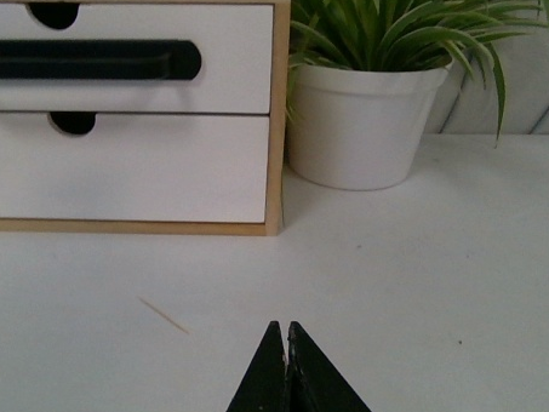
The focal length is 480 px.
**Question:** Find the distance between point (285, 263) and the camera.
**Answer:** 41.2 cm

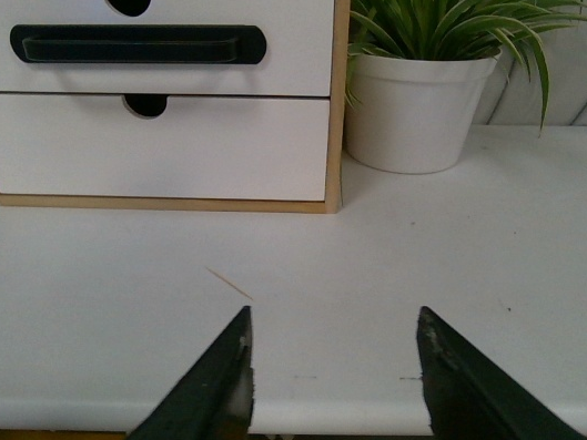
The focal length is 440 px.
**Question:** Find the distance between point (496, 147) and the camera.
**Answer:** 58.0 cm

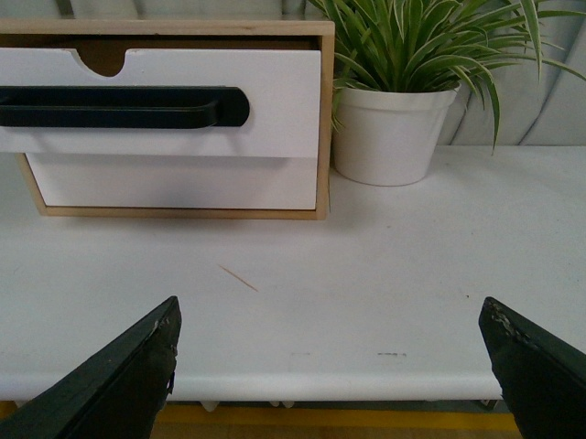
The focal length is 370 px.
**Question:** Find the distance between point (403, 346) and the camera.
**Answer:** 27.9 cm

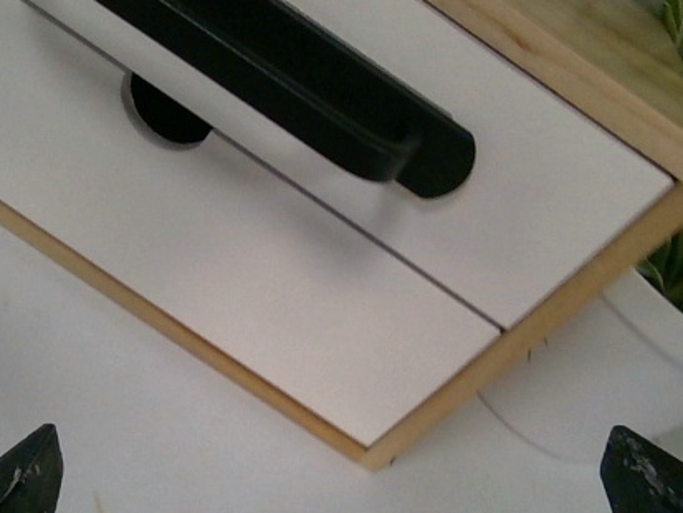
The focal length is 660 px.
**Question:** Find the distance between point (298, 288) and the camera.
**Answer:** 28.2 cm

